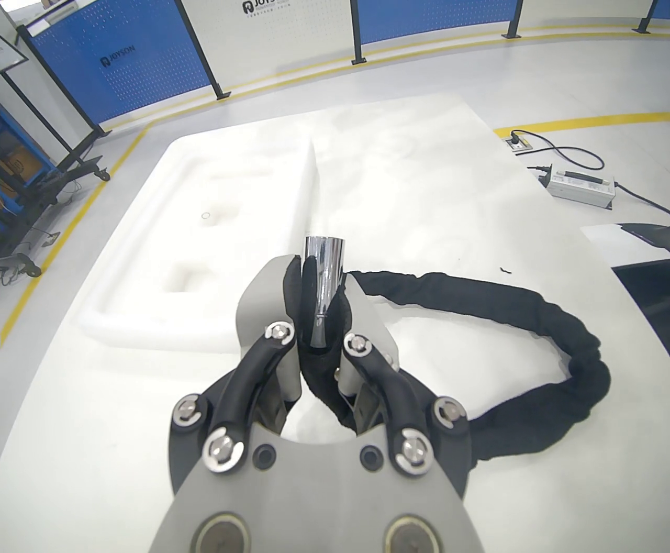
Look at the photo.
Question: Estimate the true distance between the spot at <593, 301> and the spot at <413, 51>. In metres, please.
Answer: 3.09 m

Question: How far into the scene is the spot at <593, 301>, counting from the camera in metres?
Answer: 0.20 m

Question: Does the spot at <413, 51> appear deeper in the image than the spot at <561, 444>? (yes/no)
Answer: yes

